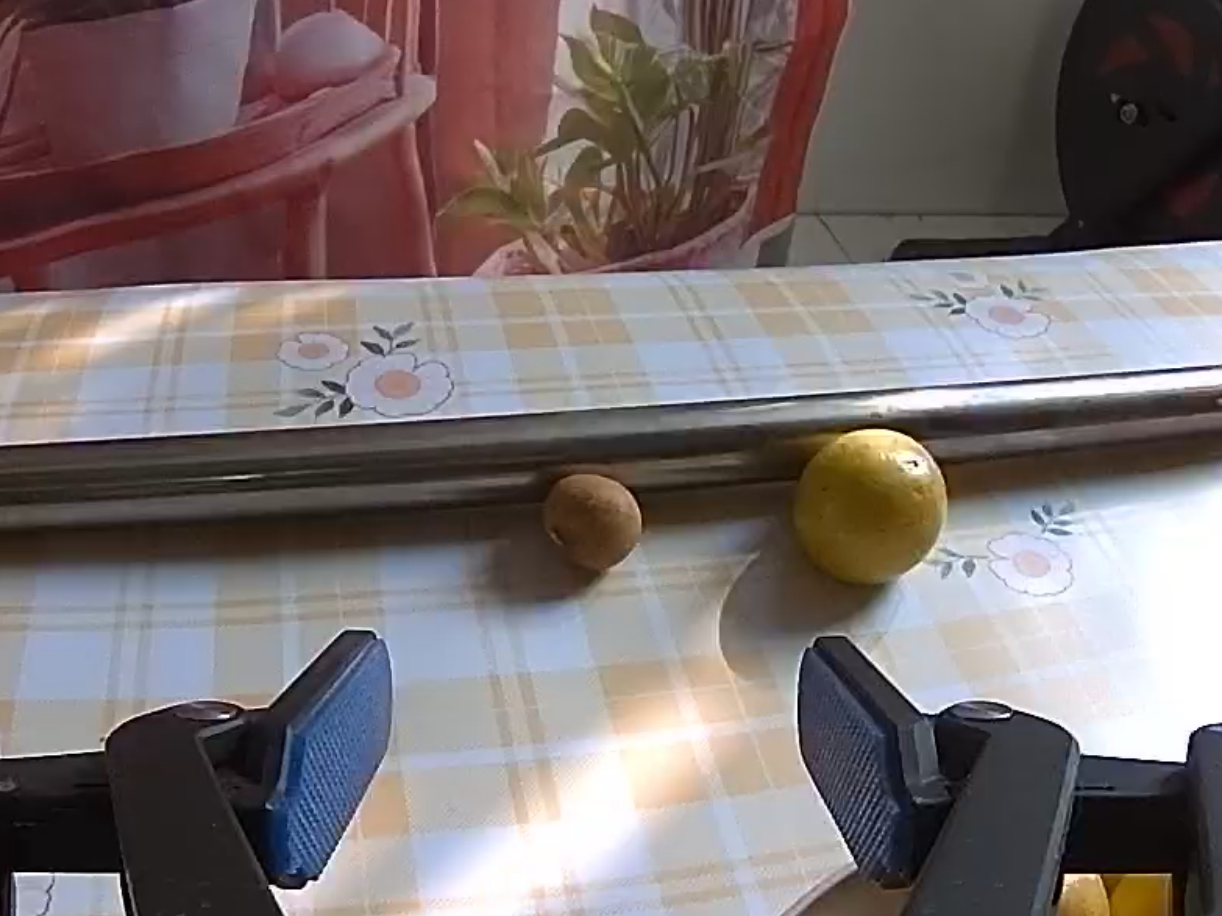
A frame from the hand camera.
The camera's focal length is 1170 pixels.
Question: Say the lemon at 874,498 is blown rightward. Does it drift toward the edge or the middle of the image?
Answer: the edge

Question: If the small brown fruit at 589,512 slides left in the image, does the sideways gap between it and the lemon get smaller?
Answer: no

